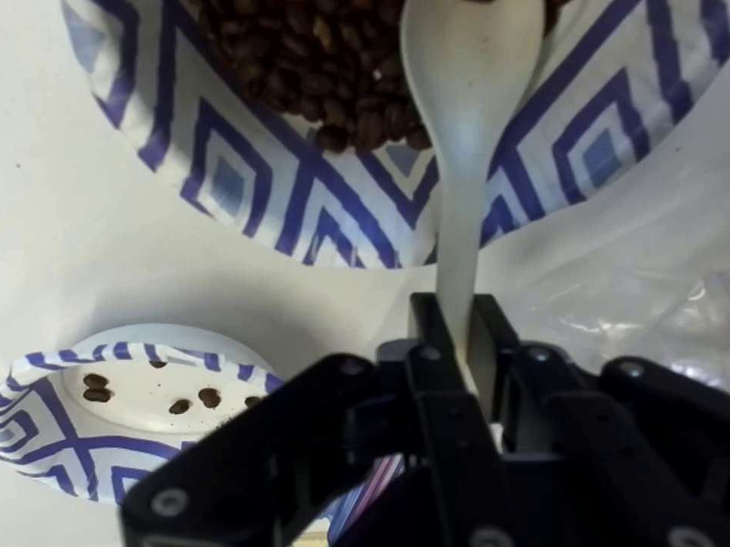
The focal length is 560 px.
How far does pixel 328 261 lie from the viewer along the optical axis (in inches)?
6.65

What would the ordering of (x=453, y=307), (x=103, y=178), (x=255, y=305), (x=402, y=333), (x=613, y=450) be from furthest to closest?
(x=402, y=333)
(x=255, y=305)
(x=103, y=178)
(x=453, y=307)
(x=613, y=450)

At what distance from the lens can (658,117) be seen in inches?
5.74

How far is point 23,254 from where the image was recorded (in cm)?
20.8

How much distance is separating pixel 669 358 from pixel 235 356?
0.16 m

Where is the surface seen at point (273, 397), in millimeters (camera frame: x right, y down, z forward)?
(-18, 25, 110)

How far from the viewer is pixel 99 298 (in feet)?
0.75

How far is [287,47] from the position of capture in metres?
0.15

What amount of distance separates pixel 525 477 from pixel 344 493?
0.137 feet

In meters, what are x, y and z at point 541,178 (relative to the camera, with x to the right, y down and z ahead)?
(0.050, -0.027, 0.162)

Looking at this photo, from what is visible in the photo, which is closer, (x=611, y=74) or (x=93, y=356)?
(x=611, y=74)

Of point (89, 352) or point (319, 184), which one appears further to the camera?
point (89, 352)

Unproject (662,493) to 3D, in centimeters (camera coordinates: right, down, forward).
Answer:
(4.1, 3.0, 7.8)

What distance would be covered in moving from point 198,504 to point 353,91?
116 mm

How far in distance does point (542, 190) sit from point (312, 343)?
5.37 inches

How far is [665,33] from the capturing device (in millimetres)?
141

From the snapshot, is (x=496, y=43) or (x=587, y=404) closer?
(x=587, y=404)

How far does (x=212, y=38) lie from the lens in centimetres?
13.8

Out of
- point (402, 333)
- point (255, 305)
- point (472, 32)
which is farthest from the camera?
point (402, 333)

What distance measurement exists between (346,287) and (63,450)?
167 millimetres

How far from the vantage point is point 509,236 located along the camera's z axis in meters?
0.22

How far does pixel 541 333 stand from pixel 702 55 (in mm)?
138

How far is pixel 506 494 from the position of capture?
7.7cm
